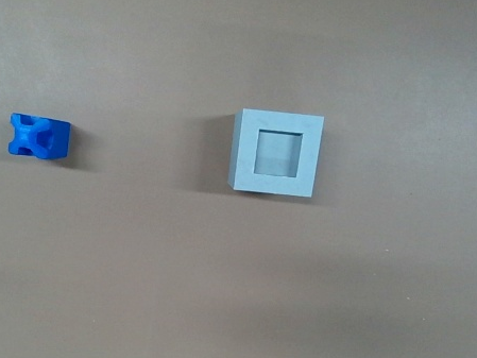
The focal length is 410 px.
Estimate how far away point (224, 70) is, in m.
0.516
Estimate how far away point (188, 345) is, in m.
0.593
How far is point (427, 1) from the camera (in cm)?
49.7
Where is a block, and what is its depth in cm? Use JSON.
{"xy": [275, 145], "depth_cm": 46.6}
